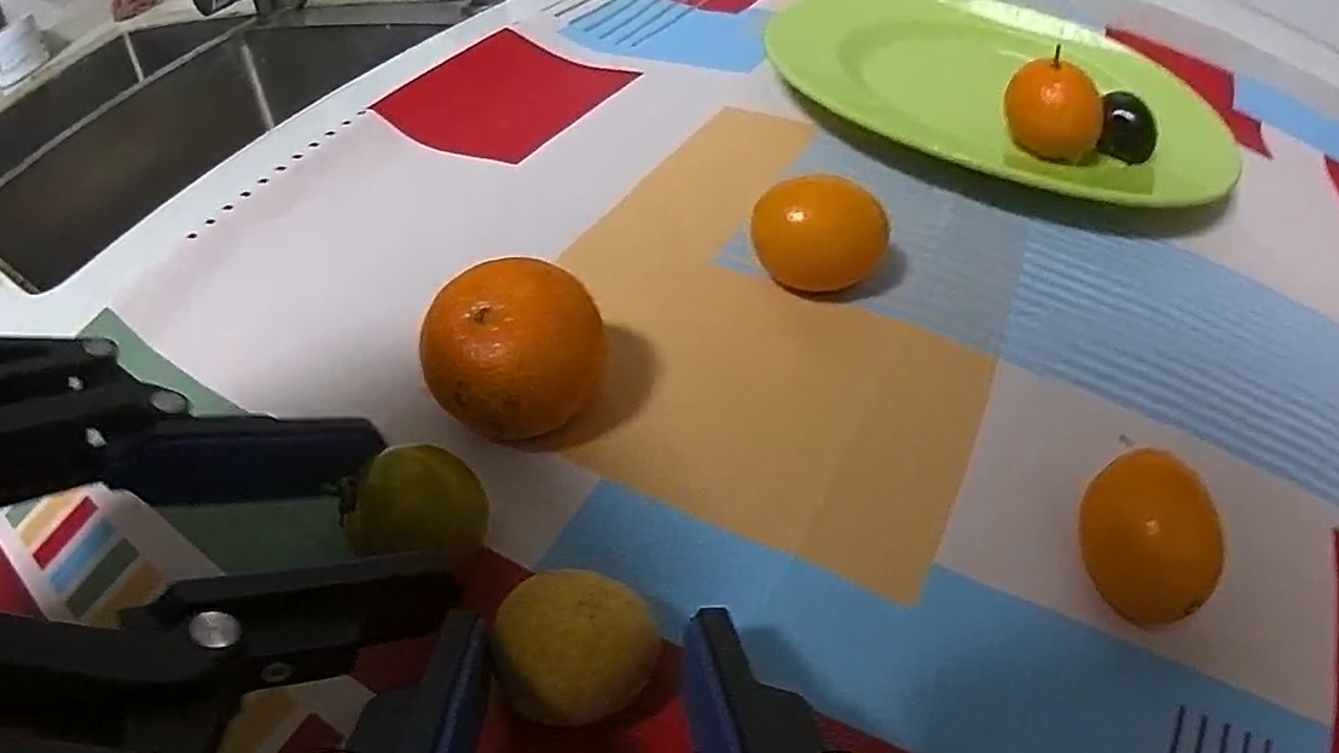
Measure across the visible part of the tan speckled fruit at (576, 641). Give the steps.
True size: about 2.6 cm
Edges: (572, 726), (580, 570)
Size in the image = sqrt((580 - 572)^2 + (726 - 570)^2) = 156 px
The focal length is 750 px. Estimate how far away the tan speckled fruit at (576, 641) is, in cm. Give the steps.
Distance = focal length * true size / size in the image = 750 * 2.6 / 156 = 12.5 cm
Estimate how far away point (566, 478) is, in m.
0.163
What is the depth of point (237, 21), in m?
0.604
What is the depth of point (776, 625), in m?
0.134
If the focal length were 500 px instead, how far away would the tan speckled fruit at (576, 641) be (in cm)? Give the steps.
Distance = focal length * true size / size in the image = 500 * 2.6 / 156 = 8.3 cm
